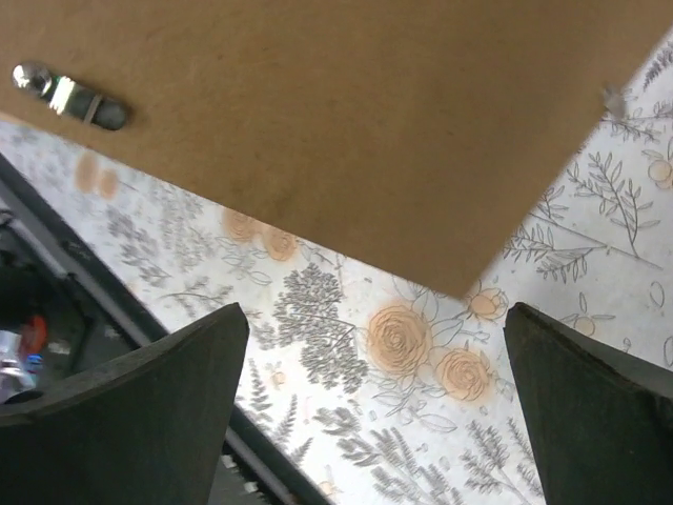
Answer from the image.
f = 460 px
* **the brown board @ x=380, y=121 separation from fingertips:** 6cm
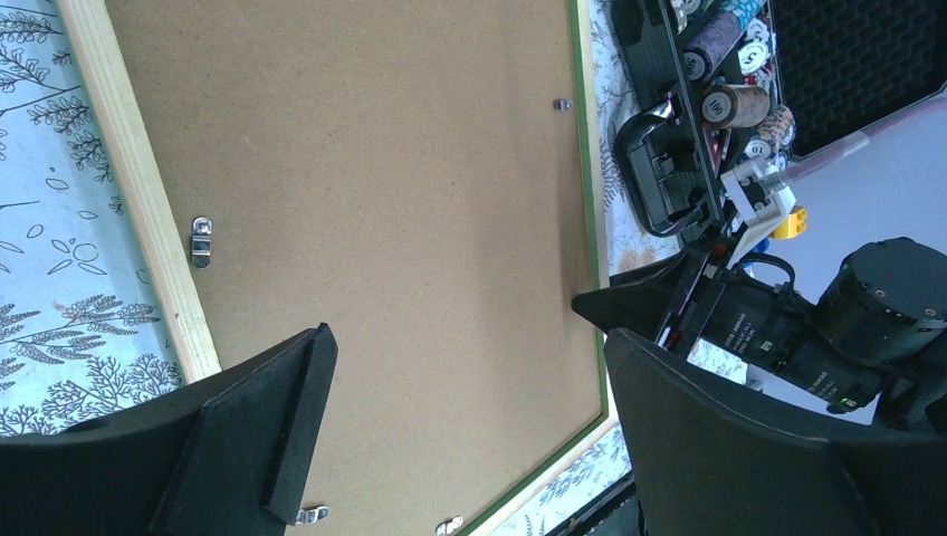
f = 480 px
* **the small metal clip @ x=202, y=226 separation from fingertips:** 15cm
